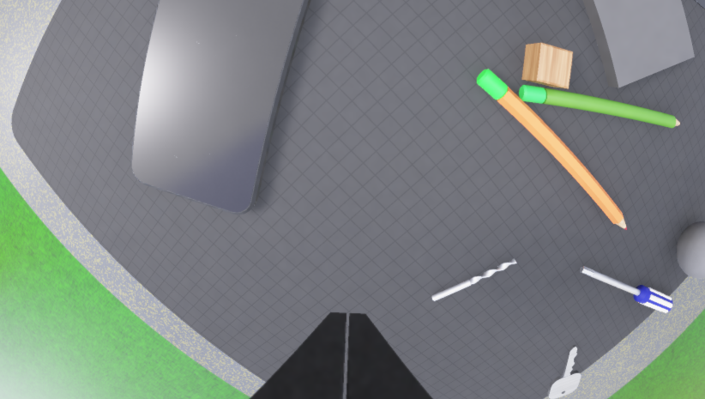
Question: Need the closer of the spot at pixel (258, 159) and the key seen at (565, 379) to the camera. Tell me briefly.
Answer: Going with the spot at pixel (258, 159).

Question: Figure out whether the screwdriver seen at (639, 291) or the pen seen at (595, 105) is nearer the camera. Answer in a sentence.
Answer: I'd say the pen.

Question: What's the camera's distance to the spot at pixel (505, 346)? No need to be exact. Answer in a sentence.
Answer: It's 20 centimeters away.

